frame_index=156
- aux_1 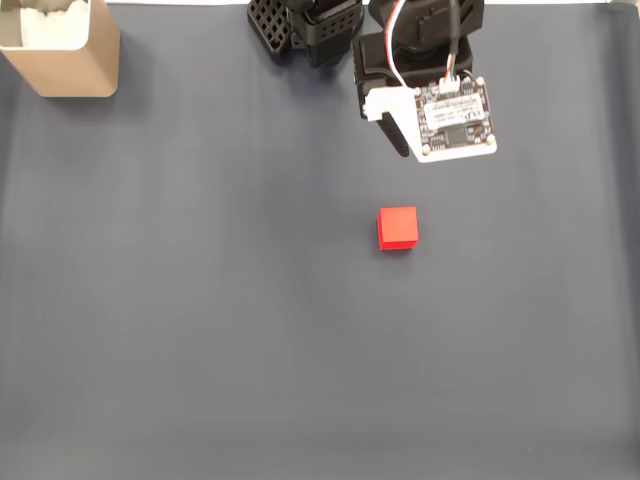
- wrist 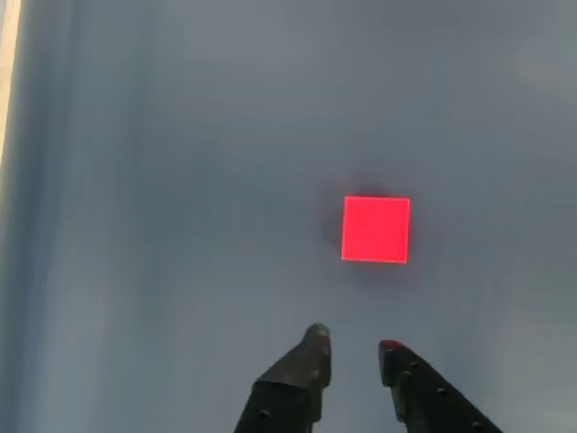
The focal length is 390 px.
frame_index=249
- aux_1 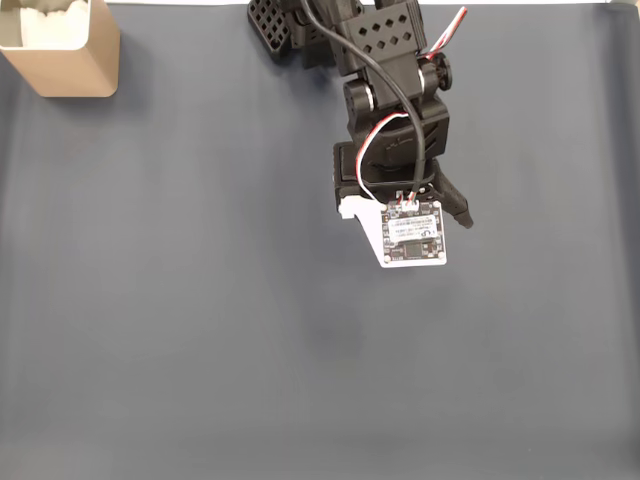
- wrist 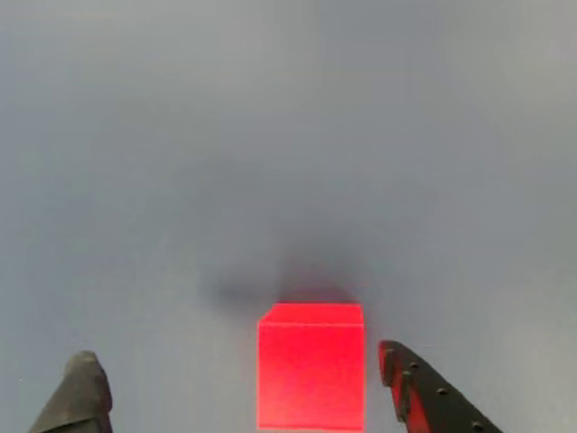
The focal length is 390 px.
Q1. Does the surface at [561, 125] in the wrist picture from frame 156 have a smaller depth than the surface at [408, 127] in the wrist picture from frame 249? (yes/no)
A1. No.

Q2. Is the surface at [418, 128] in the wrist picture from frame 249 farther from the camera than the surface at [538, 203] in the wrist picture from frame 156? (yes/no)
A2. No.

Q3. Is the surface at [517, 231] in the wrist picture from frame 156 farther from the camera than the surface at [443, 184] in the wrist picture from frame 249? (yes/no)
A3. Yes.

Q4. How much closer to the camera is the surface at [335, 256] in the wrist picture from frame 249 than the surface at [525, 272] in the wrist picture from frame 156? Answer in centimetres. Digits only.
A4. 7.1

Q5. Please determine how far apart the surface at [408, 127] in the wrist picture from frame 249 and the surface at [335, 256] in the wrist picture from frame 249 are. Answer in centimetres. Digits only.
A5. 4.9

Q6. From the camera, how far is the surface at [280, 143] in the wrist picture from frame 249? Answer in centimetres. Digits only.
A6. 12.8

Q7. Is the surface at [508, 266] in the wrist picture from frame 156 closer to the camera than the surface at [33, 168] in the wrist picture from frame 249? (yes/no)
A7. No.

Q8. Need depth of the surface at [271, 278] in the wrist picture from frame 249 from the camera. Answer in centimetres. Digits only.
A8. 12.7

